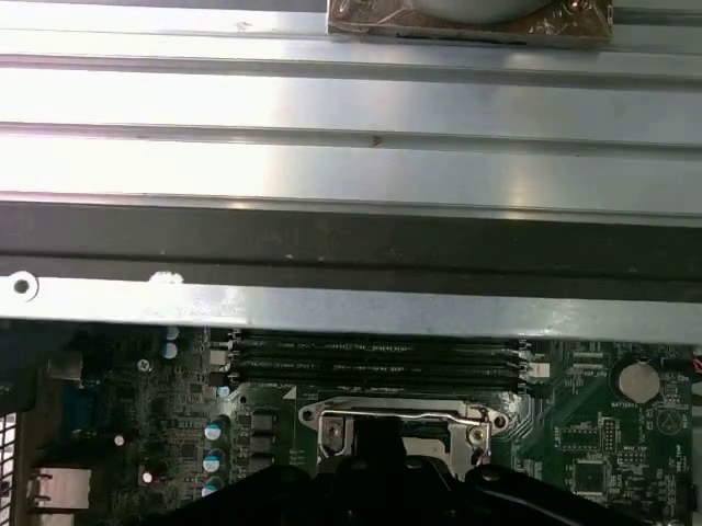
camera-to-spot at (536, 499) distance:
100 mm
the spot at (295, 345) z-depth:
214 mm
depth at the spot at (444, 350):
213 mm
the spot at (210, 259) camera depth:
67 mm
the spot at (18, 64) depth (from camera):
245 mm
